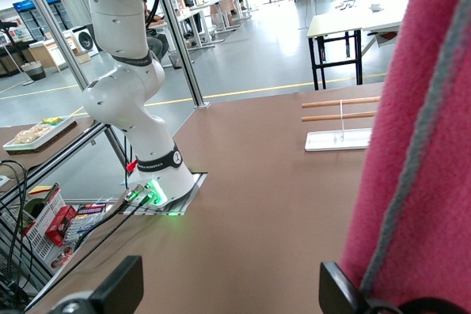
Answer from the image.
Prompt: Is the cloth near (446, 251) left or right of the robot hand?
Response: right

Prompt: Find the gripper-frame vertical offset from the pointing axis to the cloth near (446, 251). (Unit: centimeters)
Response: 2.9 centimeters up

